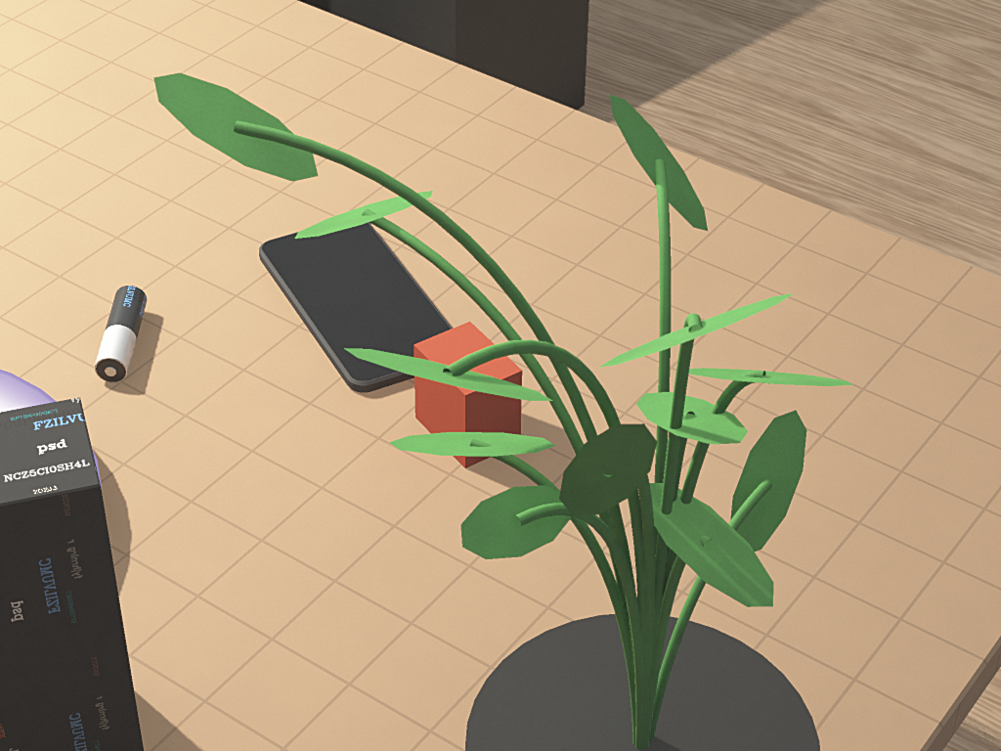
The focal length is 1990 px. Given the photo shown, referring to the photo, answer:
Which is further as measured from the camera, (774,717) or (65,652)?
(65,652)

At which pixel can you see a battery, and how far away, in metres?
(120, 334), 1.101 metres

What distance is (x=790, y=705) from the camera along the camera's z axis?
771mm

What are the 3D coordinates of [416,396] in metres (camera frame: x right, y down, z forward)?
(-0.045, 0.011, 1.067)

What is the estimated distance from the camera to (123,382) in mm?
1098

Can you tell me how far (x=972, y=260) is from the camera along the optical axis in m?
2.513

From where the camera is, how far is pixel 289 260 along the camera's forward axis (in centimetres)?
117.1

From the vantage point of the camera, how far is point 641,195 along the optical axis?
1.240 metres

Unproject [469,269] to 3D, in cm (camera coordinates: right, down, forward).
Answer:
(-1.8, -6.3, 118.0)

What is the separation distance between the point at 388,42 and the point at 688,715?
0.724 m

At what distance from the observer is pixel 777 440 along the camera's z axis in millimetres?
749

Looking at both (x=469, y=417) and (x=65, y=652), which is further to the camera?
(x=469, y=417)

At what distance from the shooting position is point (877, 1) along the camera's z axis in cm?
300.6

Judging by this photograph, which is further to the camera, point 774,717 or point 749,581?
point 774,717

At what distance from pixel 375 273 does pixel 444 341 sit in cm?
13.0

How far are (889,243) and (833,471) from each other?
211mm

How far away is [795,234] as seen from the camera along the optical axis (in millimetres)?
1211

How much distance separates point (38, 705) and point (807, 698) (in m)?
0.352
